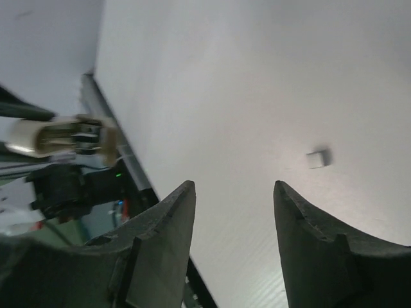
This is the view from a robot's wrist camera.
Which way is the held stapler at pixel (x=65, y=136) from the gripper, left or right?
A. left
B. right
A
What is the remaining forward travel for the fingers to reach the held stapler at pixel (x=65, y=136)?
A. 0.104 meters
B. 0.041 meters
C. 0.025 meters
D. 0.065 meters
B
